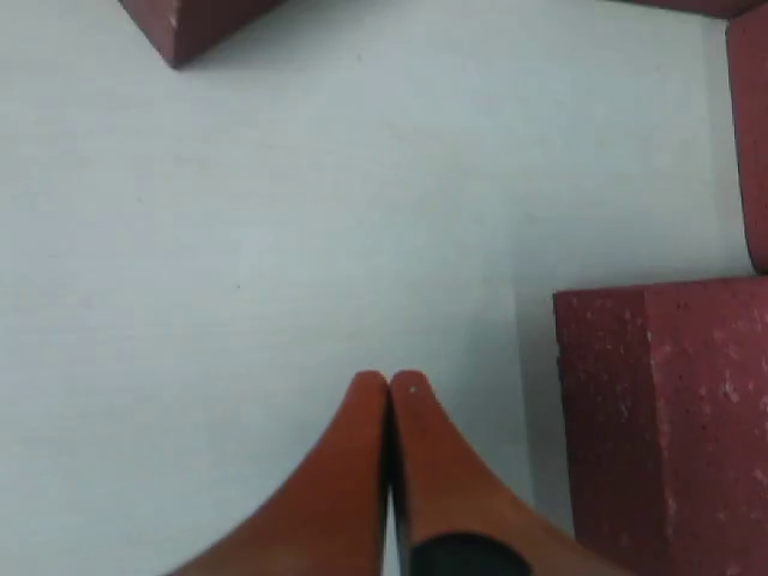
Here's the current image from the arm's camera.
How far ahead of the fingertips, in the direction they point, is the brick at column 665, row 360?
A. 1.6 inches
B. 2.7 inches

B.

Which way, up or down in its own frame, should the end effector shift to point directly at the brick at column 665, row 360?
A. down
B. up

A.

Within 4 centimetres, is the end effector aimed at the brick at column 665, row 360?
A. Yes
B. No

B.

